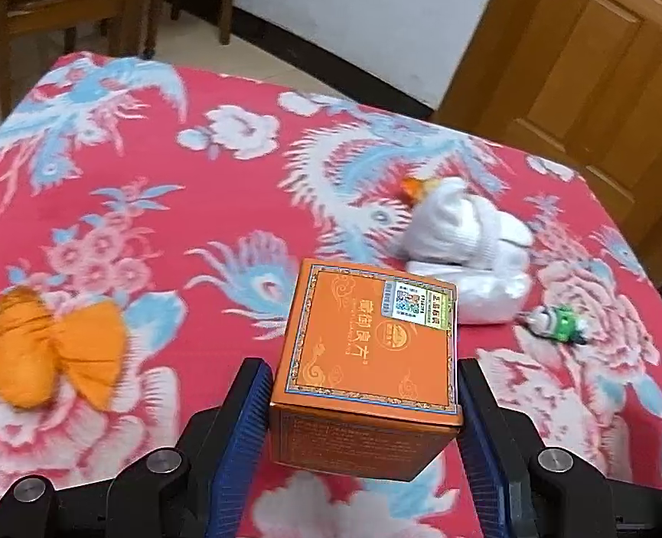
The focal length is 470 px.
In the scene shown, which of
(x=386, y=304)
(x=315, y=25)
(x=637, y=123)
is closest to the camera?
(x=386, y=304)

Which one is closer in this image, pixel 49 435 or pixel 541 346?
pixel 49 435

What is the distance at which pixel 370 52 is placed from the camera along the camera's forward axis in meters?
1.555

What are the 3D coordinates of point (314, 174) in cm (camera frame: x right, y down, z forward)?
(-1.3, -6.8, 33.7)

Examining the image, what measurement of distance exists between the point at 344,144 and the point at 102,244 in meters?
0.214

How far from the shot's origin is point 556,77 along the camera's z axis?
1.404 meters

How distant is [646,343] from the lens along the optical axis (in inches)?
12.39

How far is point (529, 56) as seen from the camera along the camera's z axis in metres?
1.422

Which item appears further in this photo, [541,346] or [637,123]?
[637,123]

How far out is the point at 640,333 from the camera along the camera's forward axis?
322mm

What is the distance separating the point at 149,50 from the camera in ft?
4.843

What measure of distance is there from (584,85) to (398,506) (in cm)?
160.8

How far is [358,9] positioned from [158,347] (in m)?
1.599

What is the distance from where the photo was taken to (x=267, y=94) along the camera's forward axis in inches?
15.76

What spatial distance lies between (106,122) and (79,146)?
0.036 metres

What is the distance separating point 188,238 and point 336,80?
1582 mm

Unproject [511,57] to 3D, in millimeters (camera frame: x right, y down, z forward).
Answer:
(627, -743, 1453)

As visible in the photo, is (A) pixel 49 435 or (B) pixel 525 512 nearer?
(B) pixel 525 512

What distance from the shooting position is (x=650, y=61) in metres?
1.172

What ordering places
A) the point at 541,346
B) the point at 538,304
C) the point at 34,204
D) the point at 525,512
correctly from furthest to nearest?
1. the point at 538,304
2. the point at 541,346
3. the point at 34,204
4. the point at 525,512

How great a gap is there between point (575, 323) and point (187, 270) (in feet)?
0.796

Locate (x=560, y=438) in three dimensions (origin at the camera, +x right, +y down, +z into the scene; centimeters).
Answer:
(12.8, 9.7, 23.3)

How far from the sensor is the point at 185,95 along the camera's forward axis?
0.363 metres
